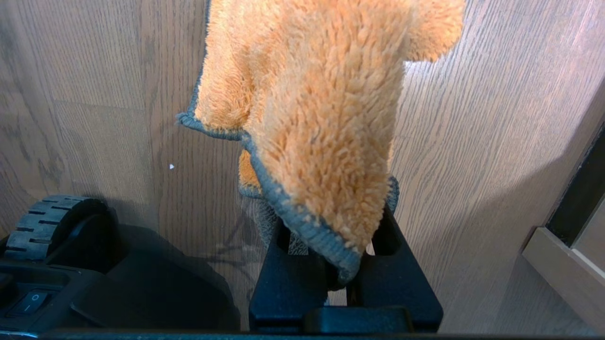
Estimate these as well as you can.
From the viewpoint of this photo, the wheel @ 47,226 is 382mm away.
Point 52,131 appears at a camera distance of 435mm.
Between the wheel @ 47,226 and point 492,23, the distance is 594mm.
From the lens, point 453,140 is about 408mm away.
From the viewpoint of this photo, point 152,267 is 490mm away.
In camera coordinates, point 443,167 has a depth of 427mm.
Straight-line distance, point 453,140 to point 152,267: 497mm.
